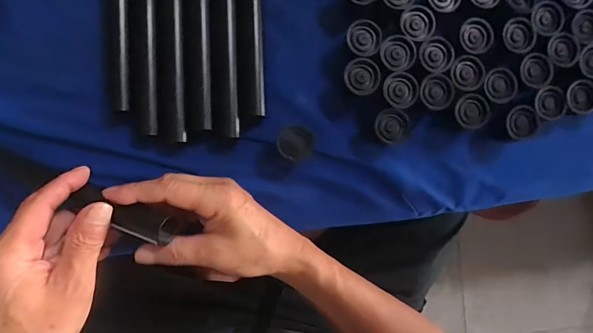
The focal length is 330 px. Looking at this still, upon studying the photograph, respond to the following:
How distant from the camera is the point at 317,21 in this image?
0.35 meters

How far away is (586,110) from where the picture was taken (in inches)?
12.75

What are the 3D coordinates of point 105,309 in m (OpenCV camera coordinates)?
(-0.258, 0.194, 0.450)

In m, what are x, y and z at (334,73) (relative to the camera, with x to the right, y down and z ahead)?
(0.040, -0.096, 0.344)

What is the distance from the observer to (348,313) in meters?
0.30

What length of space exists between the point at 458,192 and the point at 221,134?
10.02 inches

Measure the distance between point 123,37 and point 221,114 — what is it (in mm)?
116

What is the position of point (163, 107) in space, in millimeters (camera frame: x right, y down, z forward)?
(-126, -56, 315)

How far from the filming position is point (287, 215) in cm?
35.0

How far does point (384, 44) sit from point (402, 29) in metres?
0.03

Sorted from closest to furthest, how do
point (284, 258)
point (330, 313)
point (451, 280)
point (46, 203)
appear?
point (46, 203), point (284, 258), point (330, 313), point (451, 280)

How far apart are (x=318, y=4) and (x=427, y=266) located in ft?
1.16

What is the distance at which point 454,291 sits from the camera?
105.2cm

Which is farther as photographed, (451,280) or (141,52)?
(451,280)

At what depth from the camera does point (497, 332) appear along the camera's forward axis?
1.12 m

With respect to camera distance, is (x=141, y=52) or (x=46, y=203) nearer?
(x=46, y=203)

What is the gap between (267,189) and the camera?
1.126 ft

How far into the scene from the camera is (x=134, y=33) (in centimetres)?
31.4

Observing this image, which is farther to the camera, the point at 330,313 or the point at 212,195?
the point at 330,313

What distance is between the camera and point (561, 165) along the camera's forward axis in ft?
1.16

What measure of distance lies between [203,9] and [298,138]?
15.6 cm

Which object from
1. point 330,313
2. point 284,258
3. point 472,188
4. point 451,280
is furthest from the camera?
point 451,280

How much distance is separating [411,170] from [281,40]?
19.5 centimetres
